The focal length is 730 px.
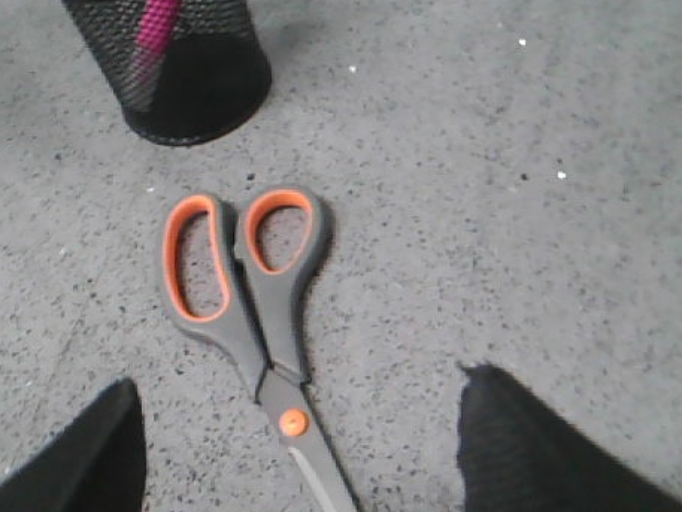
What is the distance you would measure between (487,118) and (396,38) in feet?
0.254

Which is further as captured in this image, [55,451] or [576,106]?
[576,106]

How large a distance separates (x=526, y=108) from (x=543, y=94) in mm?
12

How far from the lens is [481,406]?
10.5 cm

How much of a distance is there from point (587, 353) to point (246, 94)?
0.204 metres

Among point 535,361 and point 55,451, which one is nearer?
point 55,451

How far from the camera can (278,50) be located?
0.397 m

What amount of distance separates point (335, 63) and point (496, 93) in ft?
0.285

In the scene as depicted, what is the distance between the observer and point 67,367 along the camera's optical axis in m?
0.304

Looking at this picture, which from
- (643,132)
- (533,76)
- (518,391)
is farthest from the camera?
(533,76)

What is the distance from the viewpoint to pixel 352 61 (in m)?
0.382

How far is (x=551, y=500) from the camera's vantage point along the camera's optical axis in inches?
3.25

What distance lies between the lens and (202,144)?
0.367m

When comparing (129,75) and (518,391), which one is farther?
(129,75)

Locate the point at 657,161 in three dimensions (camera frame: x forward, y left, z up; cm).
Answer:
(31.5, -13.3, 4.0)

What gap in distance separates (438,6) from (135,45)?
16.6cm

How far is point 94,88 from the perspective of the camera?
1.331 feet

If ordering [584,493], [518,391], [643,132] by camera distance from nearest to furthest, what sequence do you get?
[584,493] → [518,391] → [643,132]

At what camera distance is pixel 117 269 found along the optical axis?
1.081ft

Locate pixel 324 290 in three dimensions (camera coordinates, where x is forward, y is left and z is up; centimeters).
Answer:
(30.6, 0.7, -1.4)

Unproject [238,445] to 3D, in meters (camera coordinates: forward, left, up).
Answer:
(0.274, 0.038, -0.071)

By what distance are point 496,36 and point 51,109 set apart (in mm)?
244

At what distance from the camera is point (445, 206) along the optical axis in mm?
320
